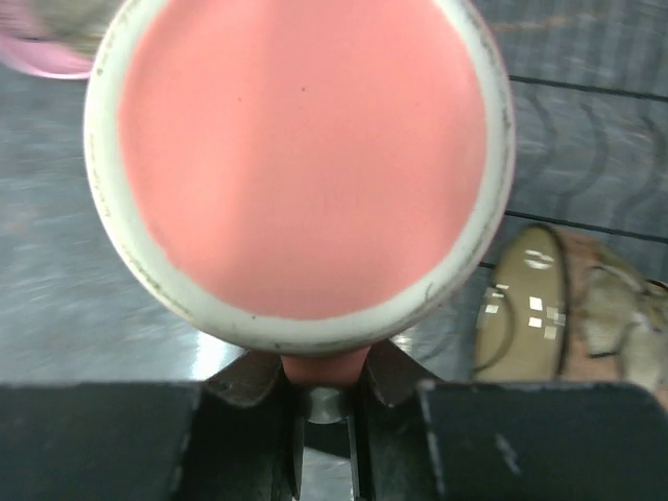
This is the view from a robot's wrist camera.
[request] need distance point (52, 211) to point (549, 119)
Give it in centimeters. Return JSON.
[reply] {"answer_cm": 39.3}
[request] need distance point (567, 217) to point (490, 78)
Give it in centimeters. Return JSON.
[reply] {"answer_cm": 26.3}
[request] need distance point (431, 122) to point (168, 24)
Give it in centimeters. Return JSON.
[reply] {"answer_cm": 4.2}
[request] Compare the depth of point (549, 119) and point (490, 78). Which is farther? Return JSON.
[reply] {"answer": "point (549, 119)"}
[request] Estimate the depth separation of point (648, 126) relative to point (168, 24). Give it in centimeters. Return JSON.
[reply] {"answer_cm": 22.0}
